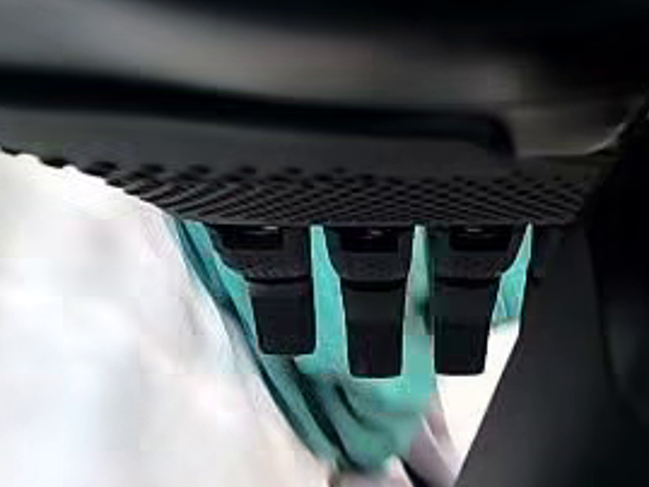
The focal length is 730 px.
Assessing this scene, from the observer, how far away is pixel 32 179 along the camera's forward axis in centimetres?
22.8

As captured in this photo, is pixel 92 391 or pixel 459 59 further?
pixel 92 391

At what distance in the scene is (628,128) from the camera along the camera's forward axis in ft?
0.20

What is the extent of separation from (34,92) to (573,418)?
5.1 centimetres

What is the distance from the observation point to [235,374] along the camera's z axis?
0.978 feet

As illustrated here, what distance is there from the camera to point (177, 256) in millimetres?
287

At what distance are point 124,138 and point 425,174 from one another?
1.16 inches

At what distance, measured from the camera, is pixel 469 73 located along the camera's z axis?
5.7 cm

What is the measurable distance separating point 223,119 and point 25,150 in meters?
0.02

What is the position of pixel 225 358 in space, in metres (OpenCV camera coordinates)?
(-0.039, 0.046, 0.296)

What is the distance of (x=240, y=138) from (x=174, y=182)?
0.02m

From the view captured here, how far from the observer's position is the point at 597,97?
58 millimetres

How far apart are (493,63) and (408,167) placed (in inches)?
0.80

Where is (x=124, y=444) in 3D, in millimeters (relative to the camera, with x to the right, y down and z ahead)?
(-60, 61, 221)

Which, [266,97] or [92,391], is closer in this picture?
[266,97]

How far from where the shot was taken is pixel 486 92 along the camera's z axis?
0.192ft

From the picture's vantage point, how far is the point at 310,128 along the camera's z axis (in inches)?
2.61

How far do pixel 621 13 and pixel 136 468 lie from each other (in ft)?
0.67

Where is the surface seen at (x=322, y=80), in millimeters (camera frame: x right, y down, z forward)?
(0, -12, 60)

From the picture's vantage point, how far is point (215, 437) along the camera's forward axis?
0.874ft
